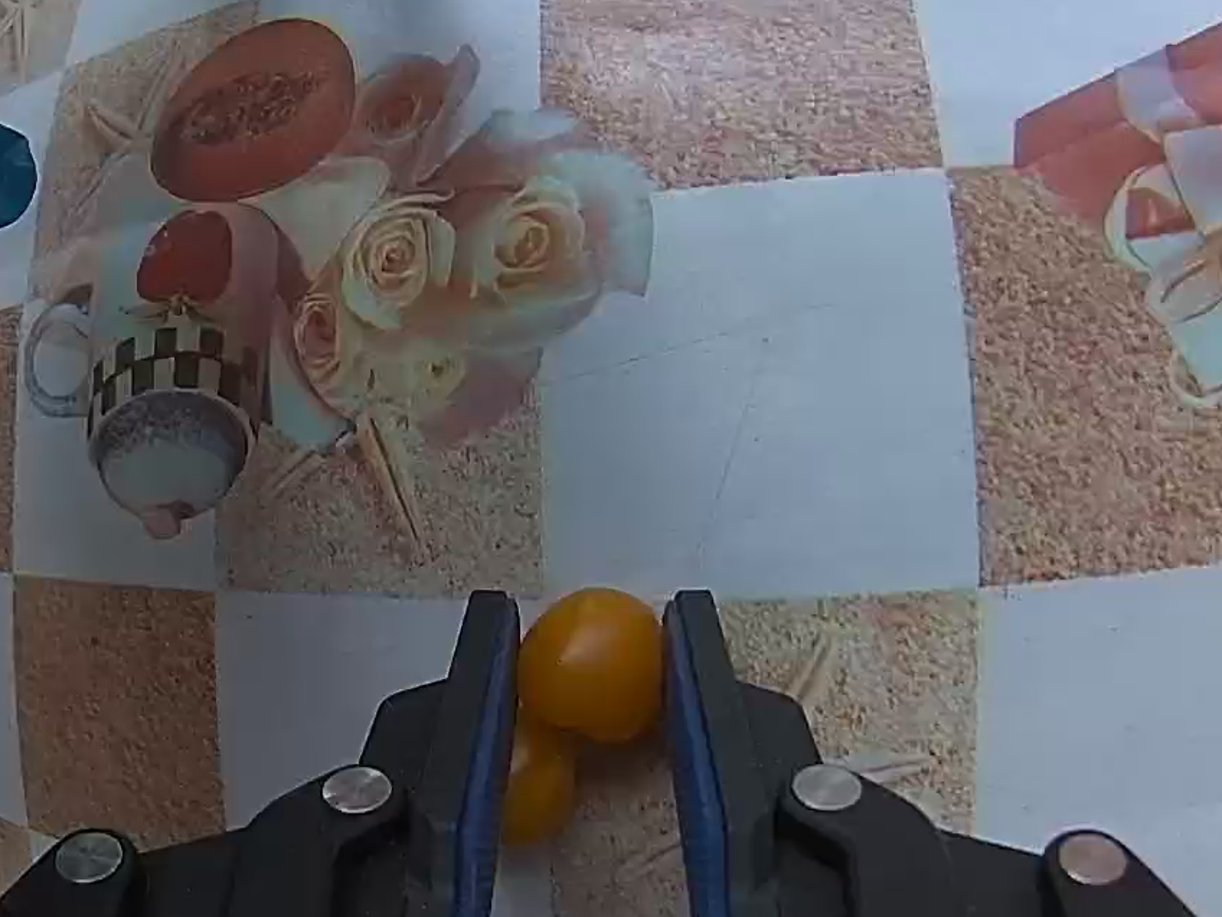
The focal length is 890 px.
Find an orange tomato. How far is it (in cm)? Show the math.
Pixel: (594, 653)
Endpoints: (590, 588), (590, 738)
Apparent span = 738 - 588 = 150 px
Real span ≈ 2.1 cm
Depth = focal length · real span / apparent span = 890 · 2.1 / 150 = 12.5 cm
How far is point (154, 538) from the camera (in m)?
0.16
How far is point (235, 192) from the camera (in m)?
0.17
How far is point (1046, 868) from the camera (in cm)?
6.3
